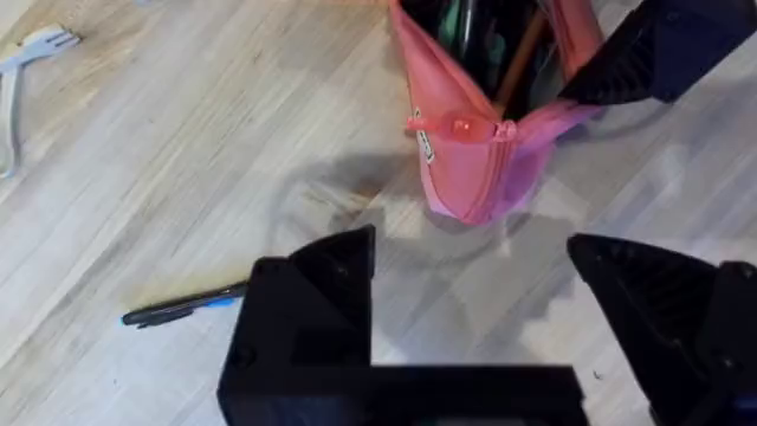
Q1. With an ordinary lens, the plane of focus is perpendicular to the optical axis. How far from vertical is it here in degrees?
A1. 87

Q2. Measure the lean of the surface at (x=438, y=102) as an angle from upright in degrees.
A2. 47

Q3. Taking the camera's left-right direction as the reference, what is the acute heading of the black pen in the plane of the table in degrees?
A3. 15

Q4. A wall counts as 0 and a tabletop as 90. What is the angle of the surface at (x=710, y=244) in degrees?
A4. 90

